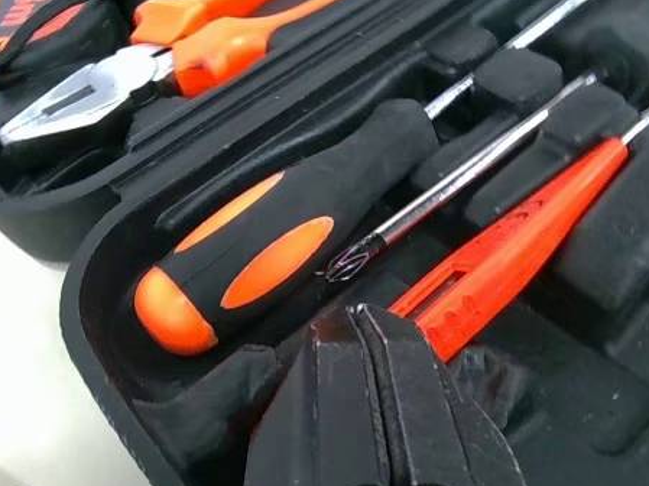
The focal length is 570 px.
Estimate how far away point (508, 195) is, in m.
0.127
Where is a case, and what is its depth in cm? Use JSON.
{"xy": [623, 381], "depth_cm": 11.5}
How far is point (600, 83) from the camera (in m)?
0.147
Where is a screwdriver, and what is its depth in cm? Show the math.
Position in the image: (276, 233)
Opposite edges: (286, 171), (340, 242)
Size in pixels = sqrt((340 - 286)**2 + (242 - 171)**2) = 89 px
Physical size ~ 2.0 cm
Depth = focal length * physical size / size in pixels = 570 * 2.0 / 89 = 12.8 cm
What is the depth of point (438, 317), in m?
0.108
